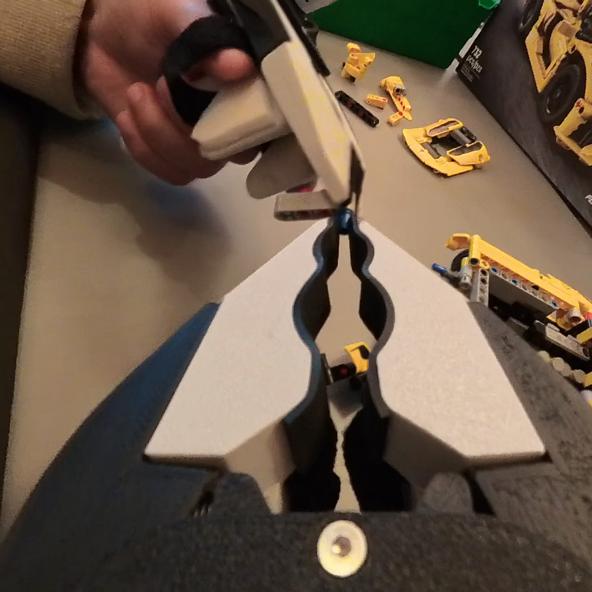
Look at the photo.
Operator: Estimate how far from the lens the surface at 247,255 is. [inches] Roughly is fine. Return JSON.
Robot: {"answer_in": 10}
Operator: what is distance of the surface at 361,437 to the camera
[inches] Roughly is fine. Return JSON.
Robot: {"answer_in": 8}
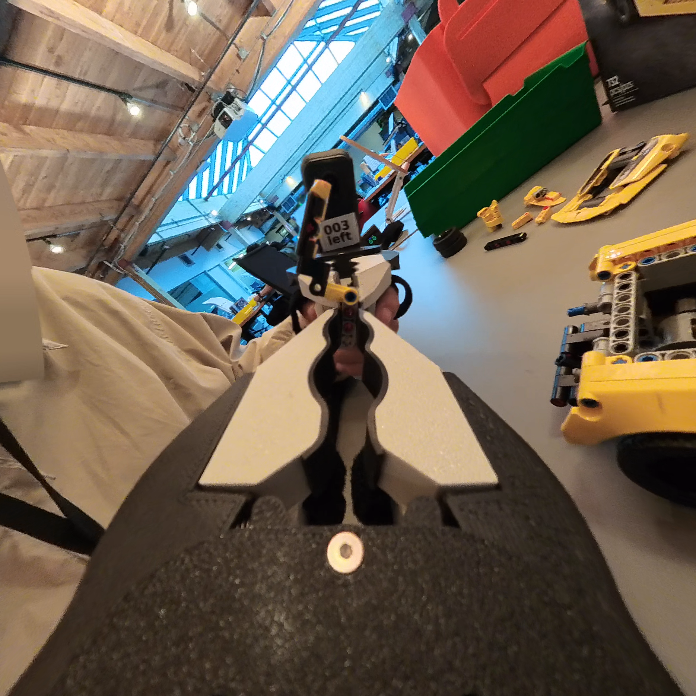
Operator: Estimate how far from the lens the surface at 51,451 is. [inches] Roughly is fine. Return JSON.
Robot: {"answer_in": 10}
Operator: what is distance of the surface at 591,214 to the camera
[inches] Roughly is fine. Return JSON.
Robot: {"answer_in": 11}
